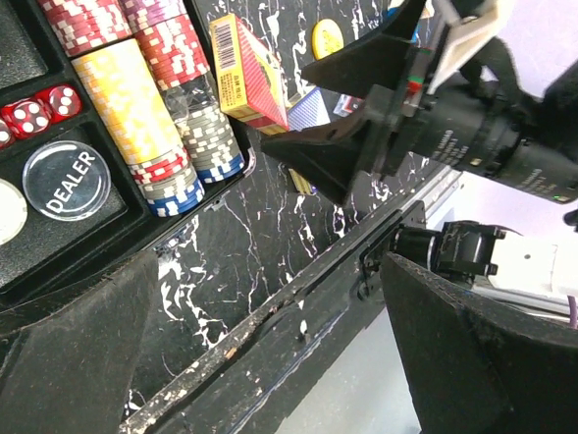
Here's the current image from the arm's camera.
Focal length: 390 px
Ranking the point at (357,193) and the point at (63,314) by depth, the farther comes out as the point at (357,193).
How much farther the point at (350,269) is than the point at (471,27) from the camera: 33.6 cm.
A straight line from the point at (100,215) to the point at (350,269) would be 34.5 cm long.
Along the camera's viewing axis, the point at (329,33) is 41.6 cm out.
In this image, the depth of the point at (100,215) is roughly 25.1 cm.
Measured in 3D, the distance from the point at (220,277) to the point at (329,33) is 28.3 cm.
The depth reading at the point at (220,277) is 34.8 cm.
